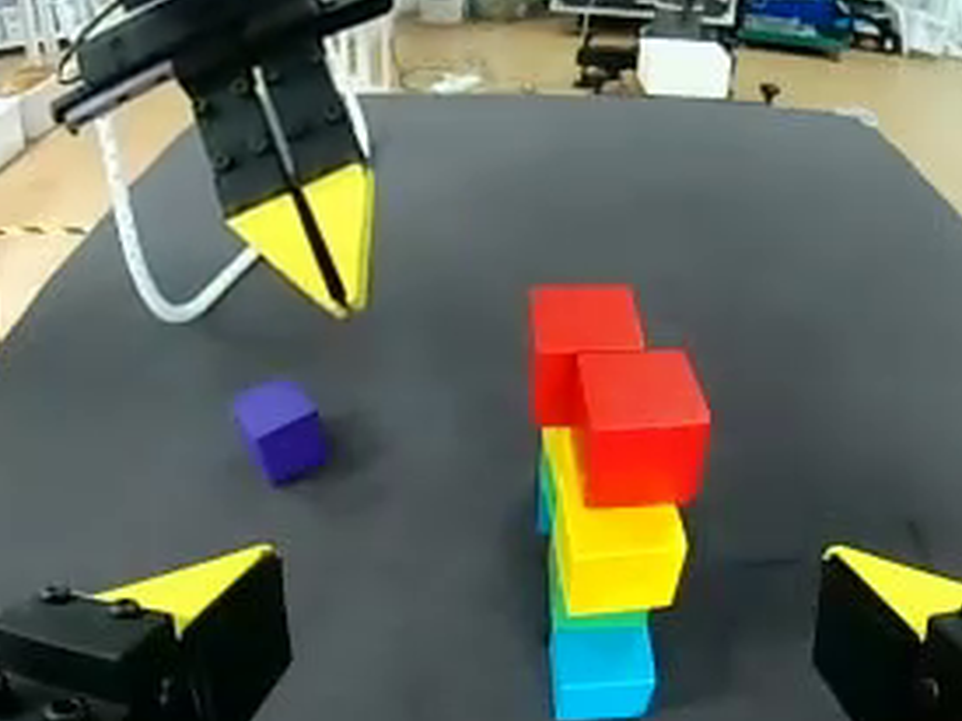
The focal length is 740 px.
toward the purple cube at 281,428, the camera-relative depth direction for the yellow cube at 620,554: farther
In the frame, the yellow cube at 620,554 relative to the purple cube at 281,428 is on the right.
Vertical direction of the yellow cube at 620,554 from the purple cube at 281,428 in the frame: down
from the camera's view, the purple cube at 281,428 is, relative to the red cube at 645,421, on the left.
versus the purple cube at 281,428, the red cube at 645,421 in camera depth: closer
